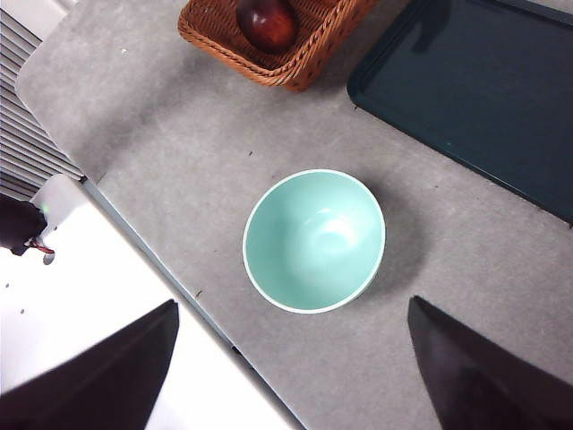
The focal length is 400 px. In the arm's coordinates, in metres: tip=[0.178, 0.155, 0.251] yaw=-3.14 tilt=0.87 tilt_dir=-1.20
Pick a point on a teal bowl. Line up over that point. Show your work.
Teal bowl: at (313, 240)
Where the gripper would land: (408, 365)
Gap right in the image ≈ -0.072 m
Gap up in the image ≈ 0.108 m
Image right, in the arm's axes = (cos(yaw), sin(yaw)) = (cos(-3.14), sin(-3.14)) = (-1.000, -0.002)
Image up, in the arm's axes = (-sin(yaw), cos(yaw)) = (0.002, -1.000)
Move = gap right × image right + gap up × image up = -0.072 × (-1.000, -0.002) + 0.108 × (0.002, -1.000) = (0.072, -0.108) m
Target = tip + move = (0.178, 0.155) + (0.072, -0.108) = (0.250, 0.047) m
Length of the move = √(0.072² + (-0.108)²) = 0.130 m
Lined up to begin with (within 0.02 m)? 0.130 ≥ 0.02, so no
